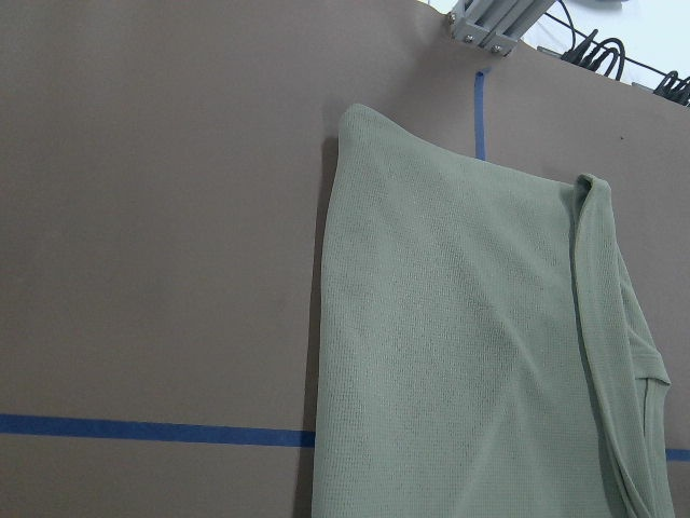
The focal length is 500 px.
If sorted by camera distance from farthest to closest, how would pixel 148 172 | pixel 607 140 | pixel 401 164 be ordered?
pixel 607 140, pixel 401 164, pixel 148 172

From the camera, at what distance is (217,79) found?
1.256 ft

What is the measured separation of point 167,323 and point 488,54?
1.318 ft

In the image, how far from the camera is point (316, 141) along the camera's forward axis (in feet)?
1.313

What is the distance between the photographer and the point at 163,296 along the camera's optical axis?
321 mm

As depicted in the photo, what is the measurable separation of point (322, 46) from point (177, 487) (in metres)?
0.353

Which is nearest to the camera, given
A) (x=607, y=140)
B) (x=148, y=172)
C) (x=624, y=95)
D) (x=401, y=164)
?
(x=148, y=172)

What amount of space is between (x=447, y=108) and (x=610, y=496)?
13.94 inches

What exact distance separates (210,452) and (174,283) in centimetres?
10.8

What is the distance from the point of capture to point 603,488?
0.396 meters

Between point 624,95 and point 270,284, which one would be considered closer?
point 270,284

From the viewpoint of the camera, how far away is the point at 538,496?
373mm

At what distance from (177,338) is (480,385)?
0.734 feet

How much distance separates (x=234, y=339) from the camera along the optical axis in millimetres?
329

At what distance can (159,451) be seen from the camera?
0.294m

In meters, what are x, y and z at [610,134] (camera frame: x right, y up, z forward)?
(0.286, 0.138, 0.540)

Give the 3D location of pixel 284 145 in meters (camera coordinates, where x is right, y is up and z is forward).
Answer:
(-0.047, 0.090, 0.387)

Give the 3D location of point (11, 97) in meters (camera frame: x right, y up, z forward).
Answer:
(-0.217, 0.107, 0.323)

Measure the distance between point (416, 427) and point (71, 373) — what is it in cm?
22.4

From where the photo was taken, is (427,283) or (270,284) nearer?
(270,284)

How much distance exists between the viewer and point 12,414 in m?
0.273

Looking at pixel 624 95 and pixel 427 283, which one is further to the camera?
pixel 624 95

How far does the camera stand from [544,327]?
16.74 inches
